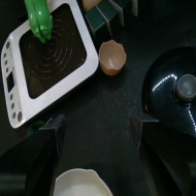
[INFO] viewer distance to the black pot lid at (187, 91): 0.212 m.
[INFO] camera-to-black bench at (112, 113) distance: 0.257 m.
[INFO] Euclidean the black pot lid at (187, 91)–the point at (35, 45): 0.253 m.
[INFO] camera depth of the small brown cup at (112, 57): 0.264 m.
[INFO] the point at (165, 51) z-depth: 0.264 m.
